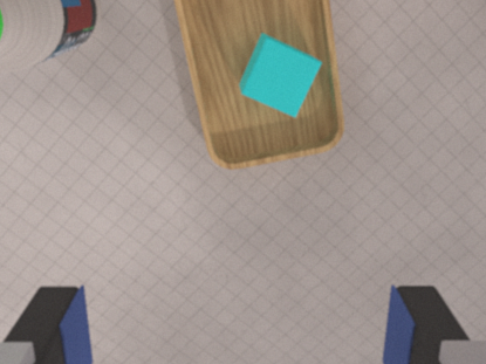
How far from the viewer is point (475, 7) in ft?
1.186

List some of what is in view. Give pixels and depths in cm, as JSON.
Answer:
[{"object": "bottle", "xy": [5, 12], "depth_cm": 22.1}, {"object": "cube", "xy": [279, 75], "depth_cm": 33.0}, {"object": "tray", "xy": [231, 32], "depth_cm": 35.6}]

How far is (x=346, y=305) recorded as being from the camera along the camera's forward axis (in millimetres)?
436

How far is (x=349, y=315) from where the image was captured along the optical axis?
1.441 feet

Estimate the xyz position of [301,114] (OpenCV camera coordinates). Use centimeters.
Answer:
(4.2, -4.8, 37.7)

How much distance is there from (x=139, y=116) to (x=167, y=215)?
7.8 centimetres

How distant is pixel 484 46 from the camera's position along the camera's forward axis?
37.0cm

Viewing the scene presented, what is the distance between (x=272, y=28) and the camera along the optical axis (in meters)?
0.357

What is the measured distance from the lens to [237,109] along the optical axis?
1.226ft

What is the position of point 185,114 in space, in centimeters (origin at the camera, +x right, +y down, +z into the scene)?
(-4.0, -4.8, 37.6)

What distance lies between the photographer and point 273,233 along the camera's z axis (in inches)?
16.17

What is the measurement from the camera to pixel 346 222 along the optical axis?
410 millimetres
